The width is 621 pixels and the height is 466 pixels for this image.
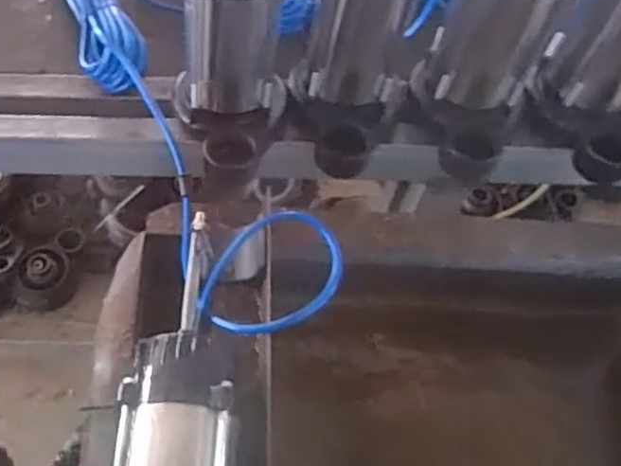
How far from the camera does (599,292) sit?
0.77 m

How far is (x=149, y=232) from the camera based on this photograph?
64.9 centimetres

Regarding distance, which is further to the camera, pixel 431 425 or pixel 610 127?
pixel 610 127

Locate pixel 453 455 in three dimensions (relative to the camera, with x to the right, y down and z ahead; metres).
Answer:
(0.139, 0.220, 0.679)

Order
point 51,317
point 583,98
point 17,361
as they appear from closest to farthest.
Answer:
point 583,98
point 17,361
point 51,317

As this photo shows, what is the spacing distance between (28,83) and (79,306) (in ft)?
2.50

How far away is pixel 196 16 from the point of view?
0.62 metres

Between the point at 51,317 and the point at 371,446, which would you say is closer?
the point at 371,446

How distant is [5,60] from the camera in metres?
0.74

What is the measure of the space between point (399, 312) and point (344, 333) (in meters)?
0.07

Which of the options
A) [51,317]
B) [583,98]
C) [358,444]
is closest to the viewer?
[358,444]

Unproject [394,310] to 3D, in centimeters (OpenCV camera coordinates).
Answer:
(8.9, 8.7, 76.2)

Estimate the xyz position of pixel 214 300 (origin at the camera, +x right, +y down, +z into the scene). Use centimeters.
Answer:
(-8.8, 6.2, 60.4)

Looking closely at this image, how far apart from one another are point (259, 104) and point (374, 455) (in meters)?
0.37

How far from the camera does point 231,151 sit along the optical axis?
705 millimetres

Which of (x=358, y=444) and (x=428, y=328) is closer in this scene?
(x=358, y=444)

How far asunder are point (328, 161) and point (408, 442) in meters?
0.29

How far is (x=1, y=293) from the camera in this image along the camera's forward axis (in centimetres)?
136.9

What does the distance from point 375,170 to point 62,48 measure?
382 mm

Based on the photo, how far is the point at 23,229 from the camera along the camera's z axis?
1475mm

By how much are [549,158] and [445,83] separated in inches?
6.05

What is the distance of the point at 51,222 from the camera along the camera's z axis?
148.7 cm

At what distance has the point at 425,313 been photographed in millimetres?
766
